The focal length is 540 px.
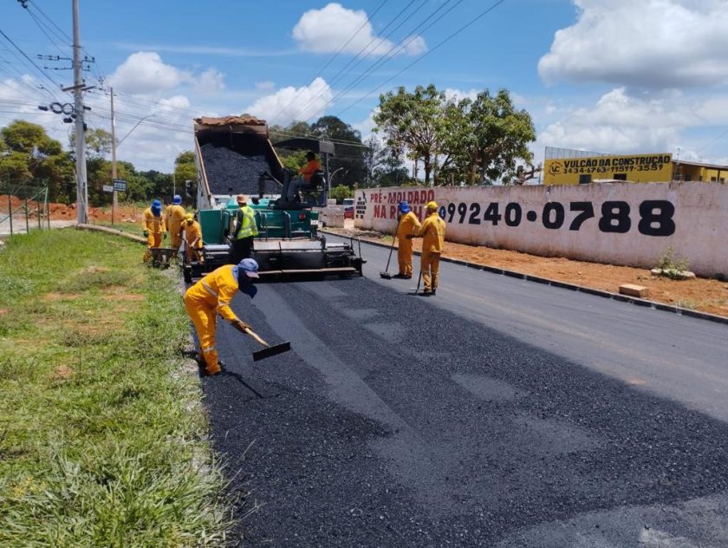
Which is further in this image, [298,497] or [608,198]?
[608,198]

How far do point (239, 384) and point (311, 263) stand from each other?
5547 mm

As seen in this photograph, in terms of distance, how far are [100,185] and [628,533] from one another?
175ft

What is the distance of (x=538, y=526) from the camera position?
308 centimetres

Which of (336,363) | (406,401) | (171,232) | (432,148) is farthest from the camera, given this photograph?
(432,148)

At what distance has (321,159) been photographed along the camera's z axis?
11031 mm

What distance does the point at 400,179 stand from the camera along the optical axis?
55.0 m

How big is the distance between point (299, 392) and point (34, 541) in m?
2.57

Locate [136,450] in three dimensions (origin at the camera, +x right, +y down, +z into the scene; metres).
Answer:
(-1.42, 1.10, 3.40)

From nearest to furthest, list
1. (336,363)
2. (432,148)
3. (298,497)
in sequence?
(298,497) → (336,363) → (432,148)

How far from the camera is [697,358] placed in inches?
255

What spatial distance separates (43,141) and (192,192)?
119 ft

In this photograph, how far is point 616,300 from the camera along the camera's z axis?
10.3m

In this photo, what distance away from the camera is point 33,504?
108 inches

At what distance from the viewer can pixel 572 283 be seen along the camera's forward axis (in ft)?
37.8

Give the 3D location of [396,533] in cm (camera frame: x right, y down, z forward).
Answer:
(18, 142, 297)

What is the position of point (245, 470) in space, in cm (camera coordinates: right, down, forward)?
(-77, 127, 352)

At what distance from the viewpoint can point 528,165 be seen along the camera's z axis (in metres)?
23.8

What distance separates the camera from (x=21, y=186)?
63.3ft

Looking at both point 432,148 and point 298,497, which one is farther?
point 432,148

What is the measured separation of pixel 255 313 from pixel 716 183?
9.92 metres

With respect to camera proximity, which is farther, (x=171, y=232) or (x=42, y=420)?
(x=171, y=232)

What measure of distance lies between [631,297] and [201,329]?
8.23 meters
